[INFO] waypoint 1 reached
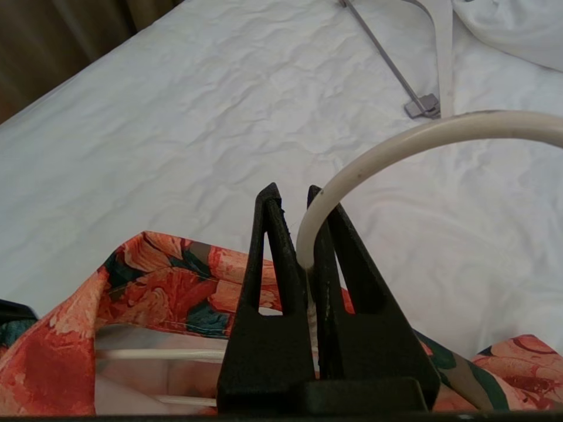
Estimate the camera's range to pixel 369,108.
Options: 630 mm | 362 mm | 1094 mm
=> 630 mm
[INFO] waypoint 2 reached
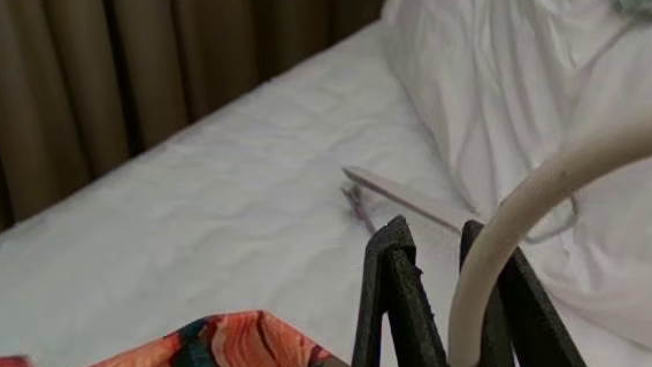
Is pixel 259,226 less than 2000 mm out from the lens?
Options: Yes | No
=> Yes
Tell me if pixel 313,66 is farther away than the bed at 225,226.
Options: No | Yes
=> Yes
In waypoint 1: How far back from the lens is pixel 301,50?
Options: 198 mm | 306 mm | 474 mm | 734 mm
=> 734 mm
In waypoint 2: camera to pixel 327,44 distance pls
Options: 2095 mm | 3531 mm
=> 2095 mm
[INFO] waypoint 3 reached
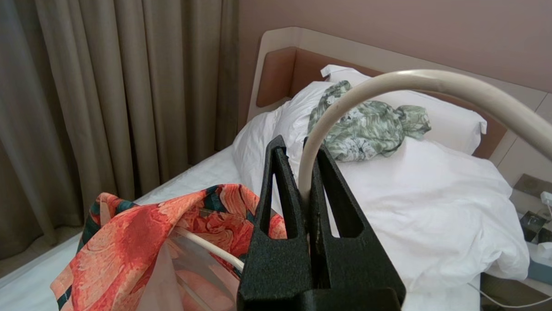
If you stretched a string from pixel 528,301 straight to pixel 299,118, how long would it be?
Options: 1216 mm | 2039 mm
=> 1216 mm
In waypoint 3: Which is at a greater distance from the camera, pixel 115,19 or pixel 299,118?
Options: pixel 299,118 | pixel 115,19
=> pixel 115,19
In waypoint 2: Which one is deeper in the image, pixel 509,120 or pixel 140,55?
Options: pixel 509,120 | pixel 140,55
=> pixel 140,55
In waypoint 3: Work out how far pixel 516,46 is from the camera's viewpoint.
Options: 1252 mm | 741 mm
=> 1252 mm
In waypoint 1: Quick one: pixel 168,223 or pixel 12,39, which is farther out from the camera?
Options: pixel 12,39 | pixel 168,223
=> pixel 12,39
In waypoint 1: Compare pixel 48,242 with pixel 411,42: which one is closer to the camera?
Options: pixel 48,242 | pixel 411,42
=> pixel 48,242
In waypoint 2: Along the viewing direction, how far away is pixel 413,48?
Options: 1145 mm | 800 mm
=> 1145 mm
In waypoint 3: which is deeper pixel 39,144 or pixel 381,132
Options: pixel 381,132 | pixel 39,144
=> pixel 39,144
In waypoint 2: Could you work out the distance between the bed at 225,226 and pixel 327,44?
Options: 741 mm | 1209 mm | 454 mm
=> 1209 mm
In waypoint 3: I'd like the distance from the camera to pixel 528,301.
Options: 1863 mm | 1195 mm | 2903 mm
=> 1195 mm
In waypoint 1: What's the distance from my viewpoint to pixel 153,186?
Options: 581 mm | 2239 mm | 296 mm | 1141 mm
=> 581 mm
